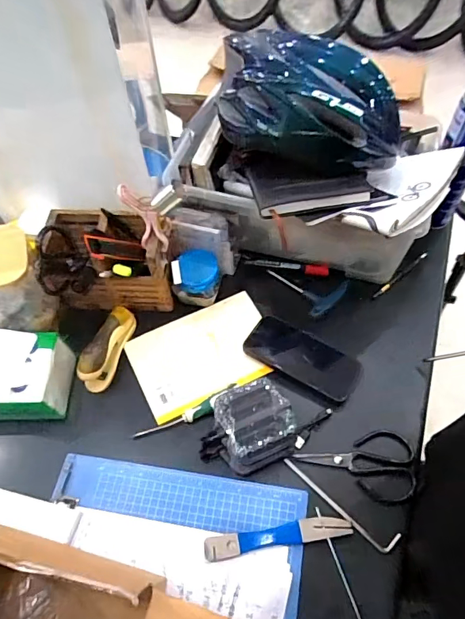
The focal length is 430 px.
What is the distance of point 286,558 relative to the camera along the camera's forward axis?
487 mm

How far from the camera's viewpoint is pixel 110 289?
646 millimetres

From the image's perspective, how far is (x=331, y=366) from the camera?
2.029 feet

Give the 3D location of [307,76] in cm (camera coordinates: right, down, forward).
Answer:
(9.4, -28.7, 55.6)

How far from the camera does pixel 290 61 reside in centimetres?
57.5

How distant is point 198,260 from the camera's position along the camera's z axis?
66.8cm

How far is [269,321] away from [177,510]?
0.953ft

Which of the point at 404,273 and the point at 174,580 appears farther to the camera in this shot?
the point at 404,273

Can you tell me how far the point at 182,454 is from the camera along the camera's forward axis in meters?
0.606

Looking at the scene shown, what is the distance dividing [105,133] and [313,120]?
0.267 metres

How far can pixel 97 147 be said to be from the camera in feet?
2.006

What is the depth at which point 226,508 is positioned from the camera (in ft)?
1.692

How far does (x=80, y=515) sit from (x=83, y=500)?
0.92 inches

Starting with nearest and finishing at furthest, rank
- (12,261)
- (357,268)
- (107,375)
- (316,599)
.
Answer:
(316,599) → (12,261) → (107,375) → (357,268)

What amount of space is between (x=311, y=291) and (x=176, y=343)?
0.227m

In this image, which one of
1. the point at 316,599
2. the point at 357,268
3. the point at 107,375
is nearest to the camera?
the point at 316,599

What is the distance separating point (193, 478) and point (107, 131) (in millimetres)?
458

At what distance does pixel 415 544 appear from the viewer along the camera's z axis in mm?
454

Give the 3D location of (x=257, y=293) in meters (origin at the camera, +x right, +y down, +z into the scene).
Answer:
(0.042, -0.024, 0.701)

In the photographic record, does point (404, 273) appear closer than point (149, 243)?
No

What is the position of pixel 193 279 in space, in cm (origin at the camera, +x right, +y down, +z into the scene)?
(-5.6, -4.2, 64.5)

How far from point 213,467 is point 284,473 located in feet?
0.307
